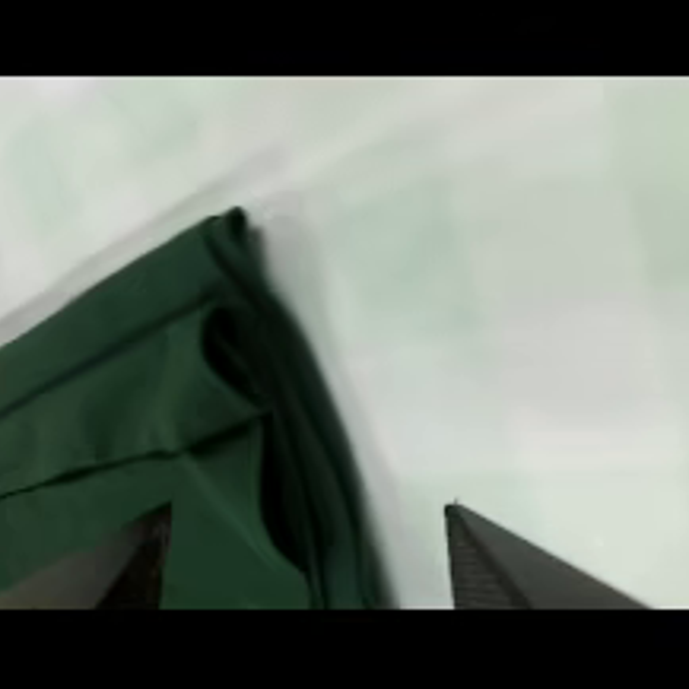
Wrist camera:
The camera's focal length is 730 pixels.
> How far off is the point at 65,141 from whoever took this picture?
Roughly 283 mm.
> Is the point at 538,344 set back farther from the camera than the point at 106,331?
No.
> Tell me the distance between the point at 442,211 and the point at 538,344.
Roughly 42 mm.
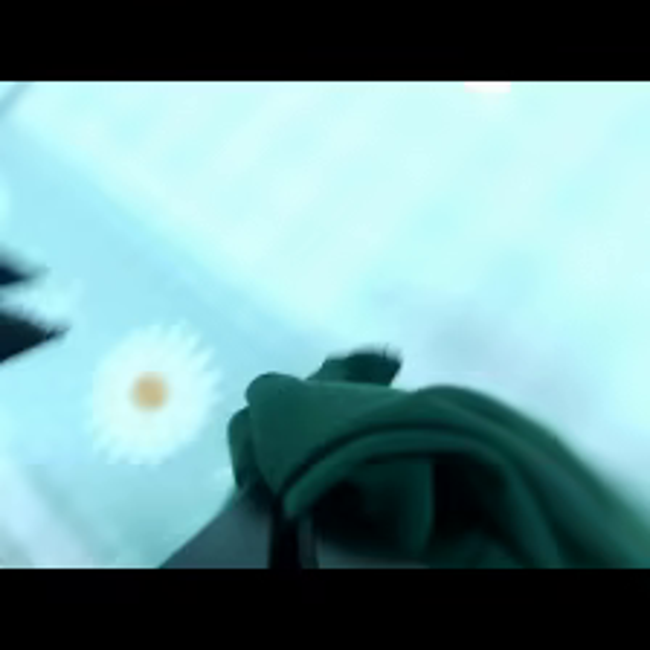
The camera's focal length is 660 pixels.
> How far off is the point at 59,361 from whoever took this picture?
Roughly 619 mm.
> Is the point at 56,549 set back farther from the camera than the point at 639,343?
Yes.
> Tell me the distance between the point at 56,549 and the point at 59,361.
Roughly 170 mm.
